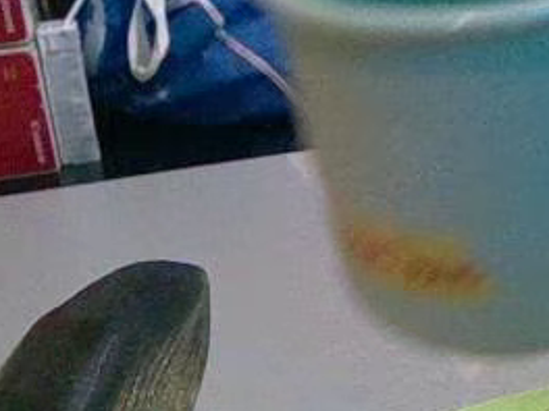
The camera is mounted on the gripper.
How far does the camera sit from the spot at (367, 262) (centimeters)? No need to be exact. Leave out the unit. 17
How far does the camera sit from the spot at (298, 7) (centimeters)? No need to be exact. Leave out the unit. 14
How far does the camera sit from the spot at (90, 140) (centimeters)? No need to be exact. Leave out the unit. 76
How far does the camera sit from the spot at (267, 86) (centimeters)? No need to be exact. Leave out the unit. 82
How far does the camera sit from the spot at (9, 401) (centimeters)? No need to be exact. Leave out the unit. 7
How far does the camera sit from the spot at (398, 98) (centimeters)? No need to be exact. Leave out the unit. 14
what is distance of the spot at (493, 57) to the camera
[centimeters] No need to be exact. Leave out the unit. 13
